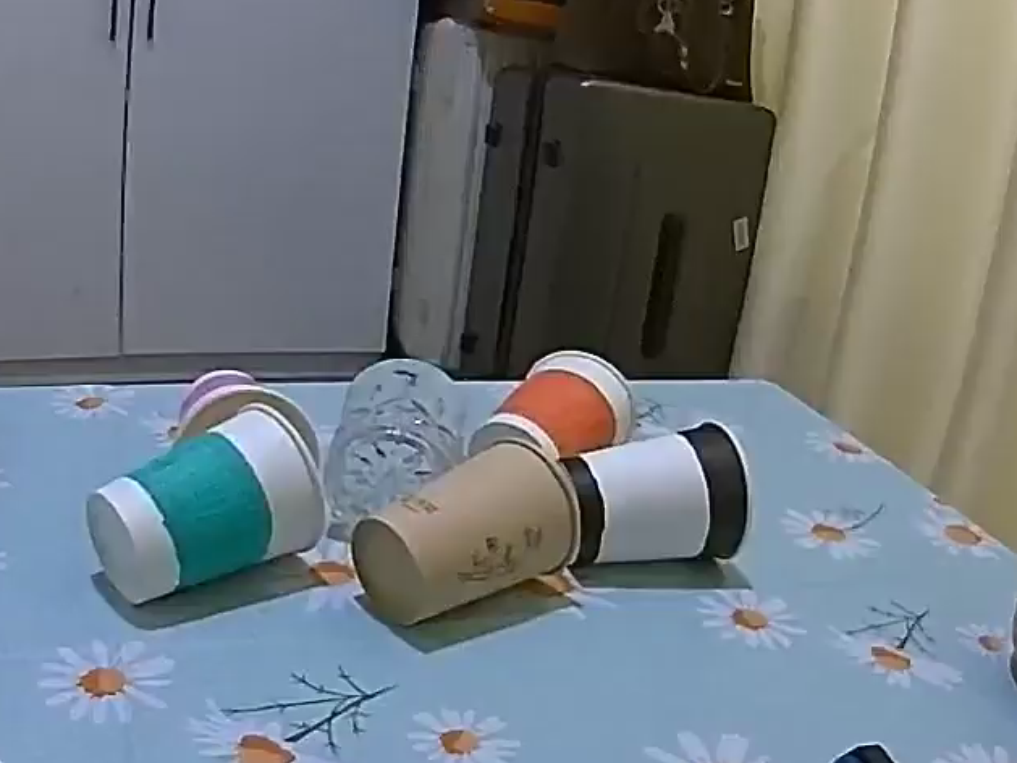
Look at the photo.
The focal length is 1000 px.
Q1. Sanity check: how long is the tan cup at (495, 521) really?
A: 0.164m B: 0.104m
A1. B

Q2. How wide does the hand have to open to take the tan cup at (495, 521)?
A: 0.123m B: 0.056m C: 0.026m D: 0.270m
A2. B

